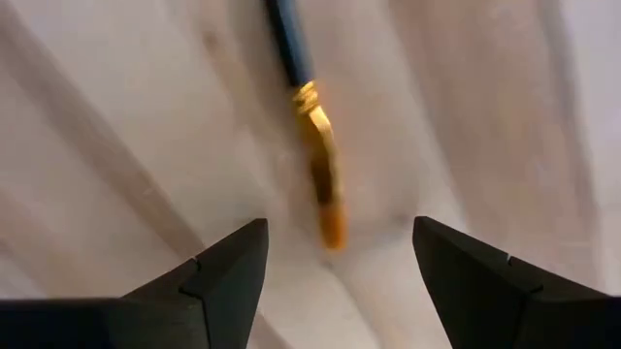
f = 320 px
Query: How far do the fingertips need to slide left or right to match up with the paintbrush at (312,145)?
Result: Left by 1.2 centimeters.
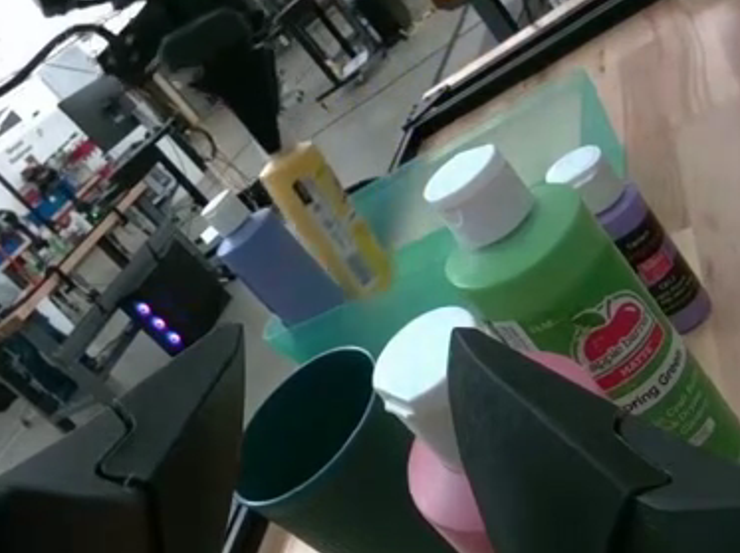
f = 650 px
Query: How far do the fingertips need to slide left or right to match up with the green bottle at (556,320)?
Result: Right by 6.6 centimeters.
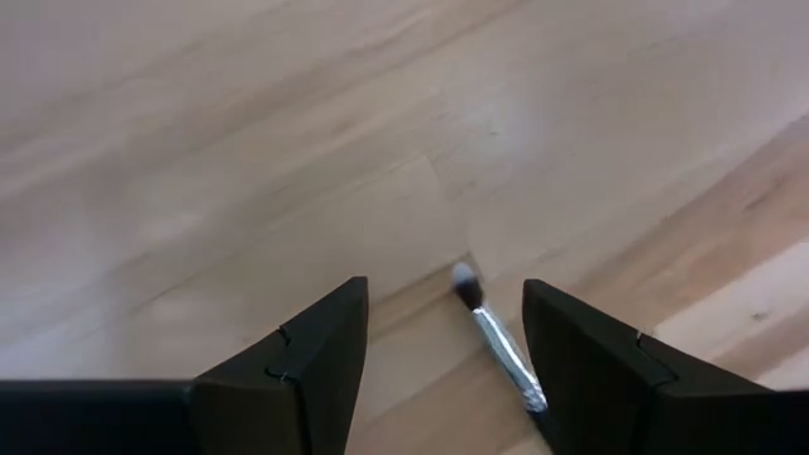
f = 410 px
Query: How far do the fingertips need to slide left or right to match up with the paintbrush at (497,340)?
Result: Right by 1.7 centimeters.
